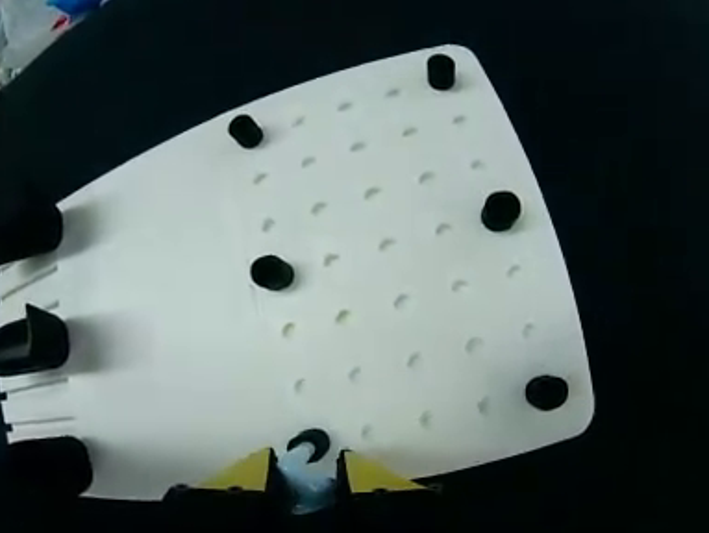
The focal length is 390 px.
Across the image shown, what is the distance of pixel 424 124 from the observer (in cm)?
14.0

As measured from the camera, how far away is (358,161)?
0.466 ft

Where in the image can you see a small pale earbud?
(304, 485)

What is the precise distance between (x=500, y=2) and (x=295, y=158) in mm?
137

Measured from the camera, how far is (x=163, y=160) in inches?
6.28

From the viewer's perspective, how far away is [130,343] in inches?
5.70

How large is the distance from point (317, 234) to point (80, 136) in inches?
6.93

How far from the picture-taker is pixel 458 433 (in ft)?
0.389

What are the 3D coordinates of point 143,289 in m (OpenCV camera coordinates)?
(-0.089, 0.008, 0.148)

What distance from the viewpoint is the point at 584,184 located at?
133mm

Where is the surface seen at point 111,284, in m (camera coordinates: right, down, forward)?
(-0.109, 0.006, 0.152)

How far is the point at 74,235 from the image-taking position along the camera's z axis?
0.163 m

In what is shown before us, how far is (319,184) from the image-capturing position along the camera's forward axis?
143 mm

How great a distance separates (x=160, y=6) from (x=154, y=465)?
281mm

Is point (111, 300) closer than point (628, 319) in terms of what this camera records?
No

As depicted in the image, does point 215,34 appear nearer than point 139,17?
Yes

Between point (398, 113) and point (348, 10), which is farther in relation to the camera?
point (348, 10)

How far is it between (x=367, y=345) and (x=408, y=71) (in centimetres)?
11.0
